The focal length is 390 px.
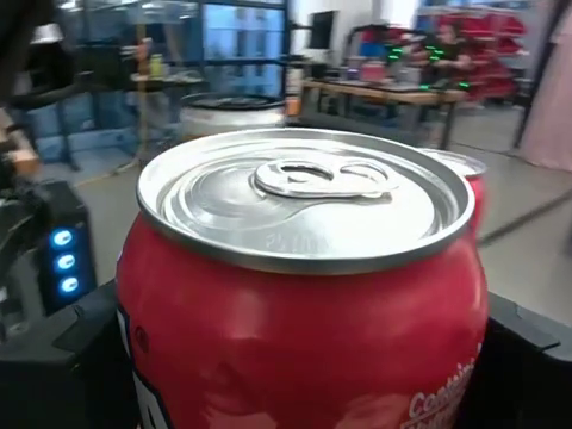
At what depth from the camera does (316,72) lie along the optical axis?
370.3 cm

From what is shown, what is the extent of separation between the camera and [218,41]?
172.32 inches

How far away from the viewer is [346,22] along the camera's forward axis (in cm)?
378.8

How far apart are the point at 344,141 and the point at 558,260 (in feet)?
9.026

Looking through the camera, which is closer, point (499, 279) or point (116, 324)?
point (116, 324)

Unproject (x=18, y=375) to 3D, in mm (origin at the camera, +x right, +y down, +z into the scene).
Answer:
(-33, 20, 45)

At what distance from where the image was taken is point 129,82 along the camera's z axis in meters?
3.420

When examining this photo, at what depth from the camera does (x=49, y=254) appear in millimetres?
1459

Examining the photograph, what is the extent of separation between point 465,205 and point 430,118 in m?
3.643

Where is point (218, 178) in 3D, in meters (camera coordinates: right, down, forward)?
(-0.014, -0.008, 0.079)

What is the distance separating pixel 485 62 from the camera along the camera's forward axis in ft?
14.741

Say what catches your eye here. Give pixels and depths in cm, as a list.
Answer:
- red can (300, 297): 5.7 cm

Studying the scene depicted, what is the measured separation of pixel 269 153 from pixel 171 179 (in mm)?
25

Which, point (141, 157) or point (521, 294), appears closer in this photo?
point (521, 294)

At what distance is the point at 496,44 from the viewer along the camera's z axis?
4.279m

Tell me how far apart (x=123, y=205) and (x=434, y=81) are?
2.593 m

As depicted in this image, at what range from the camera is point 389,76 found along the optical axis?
10.523ft

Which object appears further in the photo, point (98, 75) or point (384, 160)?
point (98, 75)
